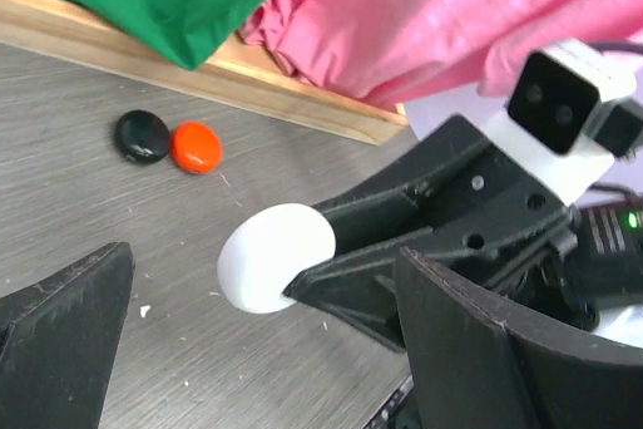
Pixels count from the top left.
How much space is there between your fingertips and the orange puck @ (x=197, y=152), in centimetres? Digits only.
30.1

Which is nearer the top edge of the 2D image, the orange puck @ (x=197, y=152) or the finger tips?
the orange puck @ (x=197, y=152)

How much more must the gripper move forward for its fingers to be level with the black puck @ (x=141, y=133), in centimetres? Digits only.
22.2

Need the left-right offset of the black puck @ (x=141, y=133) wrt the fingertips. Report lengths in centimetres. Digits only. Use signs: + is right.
-10.5

